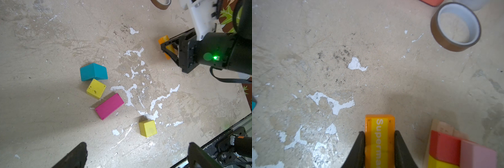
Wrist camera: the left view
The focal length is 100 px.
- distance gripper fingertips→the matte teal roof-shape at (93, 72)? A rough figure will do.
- 18 cm
